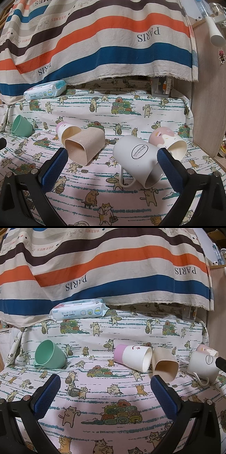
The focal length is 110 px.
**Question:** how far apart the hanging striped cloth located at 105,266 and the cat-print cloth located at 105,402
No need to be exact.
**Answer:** 462 millimetres

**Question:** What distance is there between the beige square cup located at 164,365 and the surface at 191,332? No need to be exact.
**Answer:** 293 millimetres

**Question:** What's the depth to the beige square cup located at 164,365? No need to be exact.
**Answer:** 311 millimetres

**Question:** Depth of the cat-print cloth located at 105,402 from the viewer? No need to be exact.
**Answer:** 202 millimetres

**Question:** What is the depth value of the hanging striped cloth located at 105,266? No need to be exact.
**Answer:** 359 millimetres

